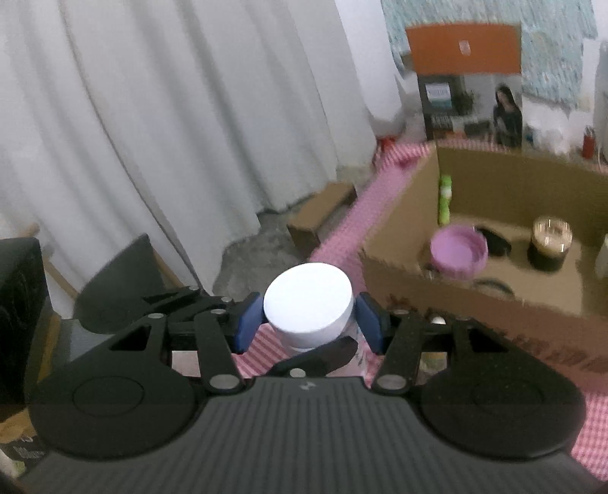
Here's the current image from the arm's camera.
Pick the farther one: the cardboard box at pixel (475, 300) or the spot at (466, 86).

The spot at (466, 86).

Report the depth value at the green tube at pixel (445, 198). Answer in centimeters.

About 37.1 centimeters.

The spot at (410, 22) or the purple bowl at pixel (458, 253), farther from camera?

The spot at (410, 22).

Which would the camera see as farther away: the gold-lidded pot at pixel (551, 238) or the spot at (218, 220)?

The spot at (218, 220).

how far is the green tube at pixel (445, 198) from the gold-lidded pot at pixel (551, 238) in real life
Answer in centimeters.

About 16.5 centimeters.

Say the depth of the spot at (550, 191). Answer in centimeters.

About 27.0 centimeters.

